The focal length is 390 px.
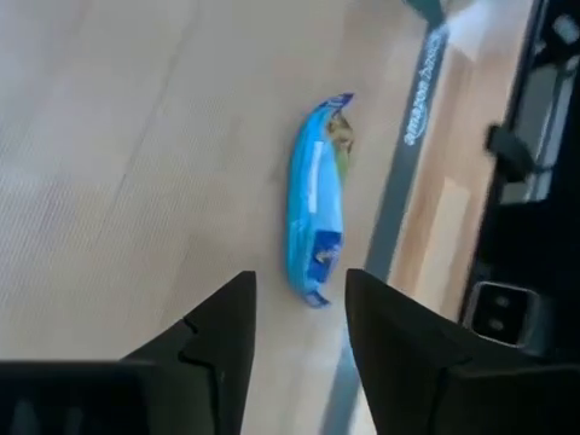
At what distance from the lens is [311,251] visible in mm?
214

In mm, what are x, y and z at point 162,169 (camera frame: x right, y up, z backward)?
(-66, 25, -200)

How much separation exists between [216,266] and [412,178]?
163 mm

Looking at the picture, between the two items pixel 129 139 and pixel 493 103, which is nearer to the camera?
pixel 129 139

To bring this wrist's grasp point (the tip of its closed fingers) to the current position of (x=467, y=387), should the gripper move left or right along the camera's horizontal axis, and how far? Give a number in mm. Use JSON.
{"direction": "right", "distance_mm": 20}

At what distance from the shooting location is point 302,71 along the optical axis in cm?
24.5

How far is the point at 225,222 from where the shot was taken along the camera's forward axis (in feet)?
0.716

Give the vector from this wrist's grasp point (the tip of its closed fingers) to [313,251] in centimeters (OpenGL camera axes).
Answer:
(0.8, 0.1, -10.5)

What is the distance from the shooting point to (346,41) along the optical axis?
10.34 inches

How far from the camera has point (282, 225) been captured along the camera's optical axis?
9.33 inches

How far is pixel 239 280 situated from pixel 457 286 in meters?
0.272

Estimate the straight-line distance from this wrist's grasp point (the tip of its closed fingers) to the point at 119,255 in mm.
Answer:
119

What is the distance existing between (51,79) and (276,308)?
168mm

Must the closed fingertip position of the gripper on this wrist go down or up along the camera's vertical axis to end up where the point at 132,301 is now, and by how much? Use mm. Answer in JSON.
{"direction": "down", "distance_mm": 22}

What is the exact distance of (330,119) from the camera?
226 millimetres

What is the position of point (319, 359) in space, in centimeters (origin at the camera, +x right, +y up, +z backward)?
(1.9, -9.1, -25.2)

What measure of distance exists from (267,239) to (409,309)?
0.156 m

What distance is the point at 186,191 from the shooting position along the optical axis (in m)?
0.207

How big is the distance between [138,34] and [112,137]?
0.179 ft

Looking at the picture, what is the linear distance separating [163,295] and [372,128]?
17.6 cm

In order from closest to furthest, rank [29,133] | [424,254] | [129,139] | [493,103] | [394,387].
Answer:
[394,387] → [29,133] → [129,139] → [424,254] → [493,103]

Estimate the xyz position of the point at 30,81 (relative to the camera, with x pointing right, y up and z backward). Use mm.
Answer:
(-117, 61, -169)

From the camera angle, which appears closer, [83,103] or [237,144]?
[83,103]

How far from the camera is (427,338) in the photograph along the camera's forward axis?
0.068 metres

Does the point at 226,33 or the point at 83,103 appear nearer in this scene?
the point at 83,103

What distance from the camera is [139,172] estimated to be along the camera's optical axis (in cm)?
19.4

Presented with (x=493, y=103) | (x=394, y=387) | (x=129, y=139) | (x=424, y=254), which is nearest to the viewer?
(x=394, y=387)
